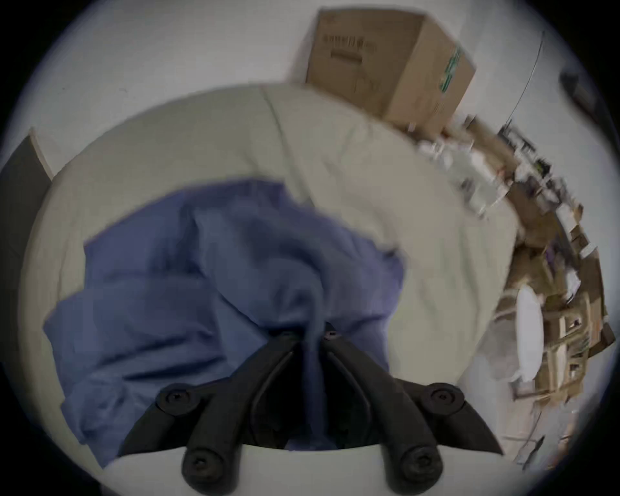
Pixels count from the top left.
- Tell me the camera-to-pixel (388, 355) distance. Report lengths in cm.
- 14.9 centimetres
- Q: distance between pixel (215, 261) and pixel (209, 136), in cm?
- 30.6 centimetres
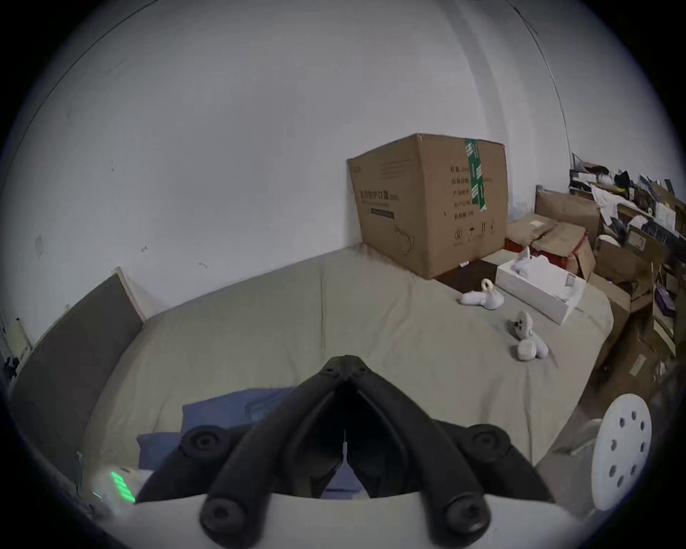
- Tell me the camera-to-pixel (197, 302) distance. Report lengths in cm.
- 91.0 centimetres
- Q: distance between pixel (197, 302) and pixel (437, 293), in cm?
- 112.9 centimetres
